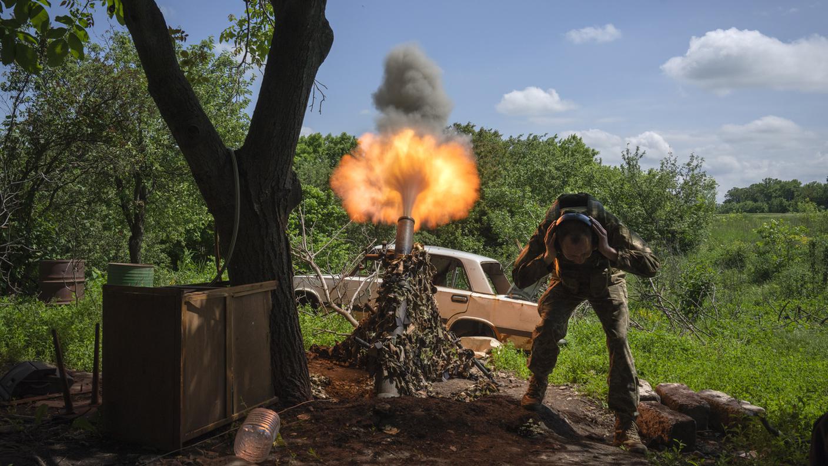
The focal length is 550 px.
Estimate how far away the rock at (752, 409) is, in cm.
541.0
